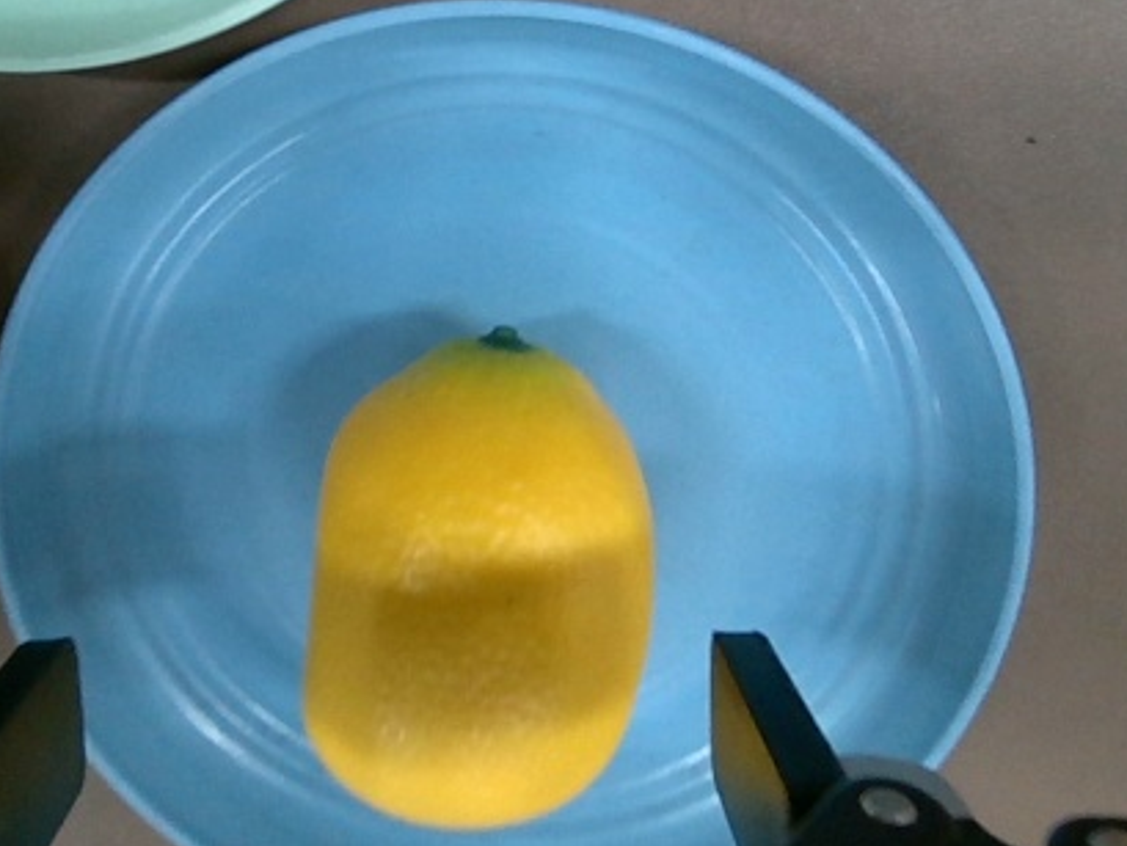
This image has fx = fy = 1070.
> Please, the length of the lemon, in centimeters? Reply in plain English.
8.1cm or so.
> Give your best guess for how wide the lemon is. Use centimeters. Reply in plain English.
Somewhere near 5.7cm.
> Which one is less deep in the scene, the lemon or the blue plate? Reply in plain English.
Looks like the lemon.
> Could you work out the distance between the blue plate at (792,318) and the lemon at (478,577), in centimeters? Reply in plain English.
approx 8.0cm
